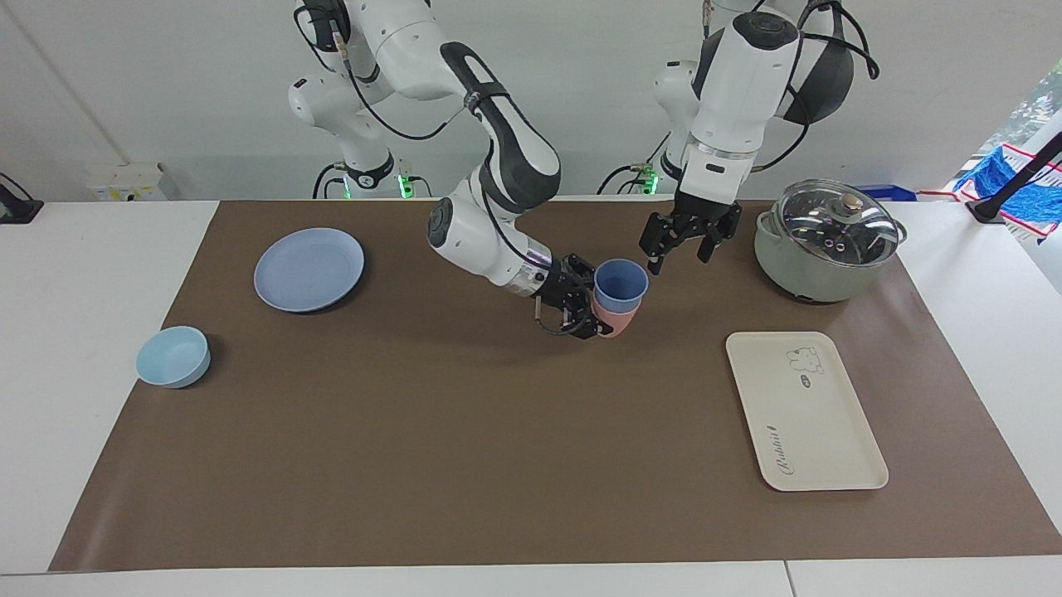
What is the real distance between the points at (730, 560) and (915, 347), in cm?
60.5
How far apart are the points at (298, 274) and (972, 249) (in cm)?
153.6
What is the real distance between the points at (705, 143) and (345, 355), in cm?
74.5
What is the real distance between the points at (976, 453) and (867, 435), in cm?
19.3
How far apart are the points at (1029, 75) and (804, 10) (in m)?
1.736
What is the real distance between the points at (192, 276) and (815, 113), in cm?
117.9
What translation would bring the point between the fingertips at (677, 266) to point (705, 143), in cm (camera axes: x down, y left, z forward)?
-13.6, 1.5, -17.1
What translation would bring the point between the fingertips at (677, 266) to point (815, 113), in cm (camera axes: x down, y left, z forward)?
-17.7, -12.3, -15.9
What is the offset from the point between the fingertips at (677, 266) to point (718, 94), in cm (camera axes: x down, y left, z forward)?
-17.9, 1.5, -21.3
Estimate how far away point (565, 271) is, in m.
0.786
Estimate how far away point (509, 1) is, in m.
1.472
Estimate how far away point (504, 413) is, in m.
0.924
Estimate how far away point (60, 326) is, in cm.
101.0
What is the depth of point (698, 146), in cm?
61.4
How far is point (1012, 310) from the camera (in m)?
1.088
